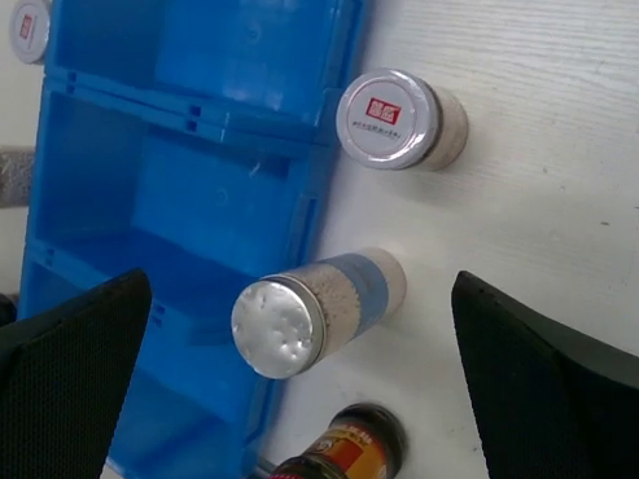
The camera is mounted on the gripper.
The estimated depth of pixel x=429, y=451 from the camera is 41.5 cm.
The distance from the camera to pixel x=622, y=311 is 33.6 cm.
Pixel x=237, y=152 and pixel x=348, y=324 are 22.3 cm apart.
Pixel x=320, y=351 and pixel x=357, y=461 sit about 10.5 cm from each other.
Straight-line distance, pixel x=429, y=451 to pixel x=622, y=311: 18.5 cm.
